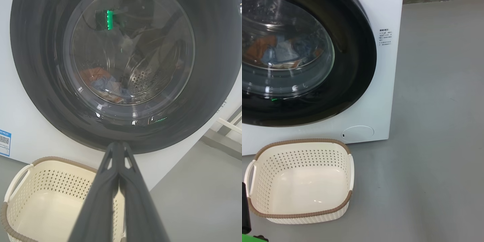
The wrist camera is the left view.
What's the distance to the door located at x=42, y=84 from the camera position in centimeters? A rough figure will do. 36 cm
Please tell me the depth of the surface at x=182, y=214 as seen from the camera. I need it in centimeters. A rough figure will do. 67 cm
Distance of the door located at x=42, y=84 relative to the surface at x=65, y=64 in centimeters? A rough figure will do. 7 cm
